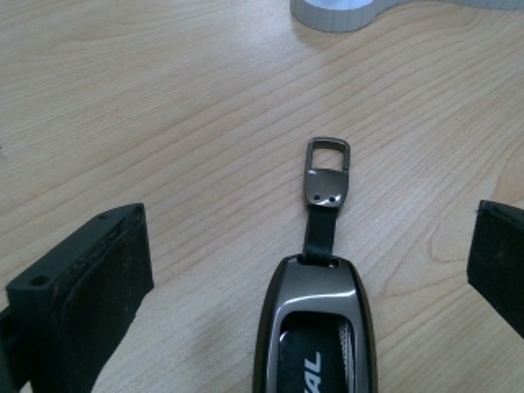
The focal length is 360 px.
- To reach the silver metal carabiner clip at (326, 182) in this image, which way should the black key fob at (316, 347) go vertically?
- up
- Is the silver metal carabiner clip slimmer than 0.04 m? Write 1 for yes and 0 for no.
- 1
